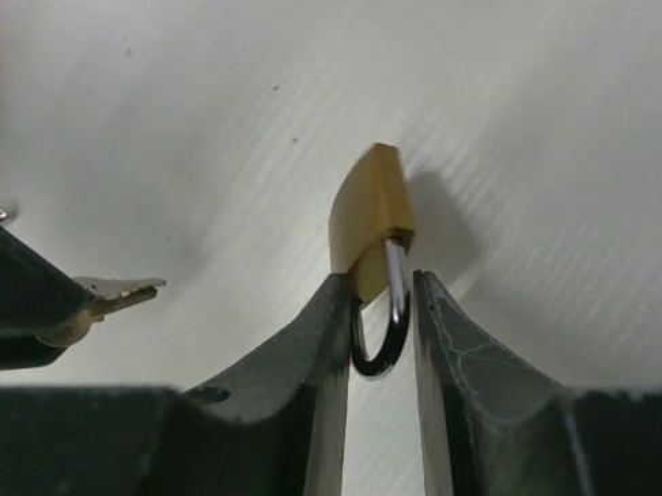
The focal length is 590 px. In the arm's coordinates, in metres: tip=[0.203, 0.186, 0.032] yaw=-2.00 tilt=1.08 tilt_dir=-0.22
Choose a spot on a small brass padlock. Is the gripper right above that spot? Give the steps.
Small brass padlock: pixel (369, 222)
Going straight down, the gripper lands at: (382, 282)
Offset right in the picture ≈ 0.000 m
Offset up in the picture ≈ 0.014 m
Picture right, in the arm's axes = (cos(yaw), sin(yaw)) = (cos(-2.00), sin(-2.00)) = (-0.416, -0.909)
Picture up, in the arm's axes = (-sin(yaw), cos(yaw)) = (0.909, -0.416)
Move = offset right × picture right + offset up × picture up = 0.000 × (-0.416, -0.909) + 0.014 × (0.909, -0.416) = (0.013, -0.006) m
New position = tip + move = (0.203, 0.186) + (0.013, -0.006) = (0.216, 0.180) m
Distance to move = √(0.013² + (-0.006)²) = 0.014 m
Lined up (within 0.02 m)? 0.014 < 0.02, so yes
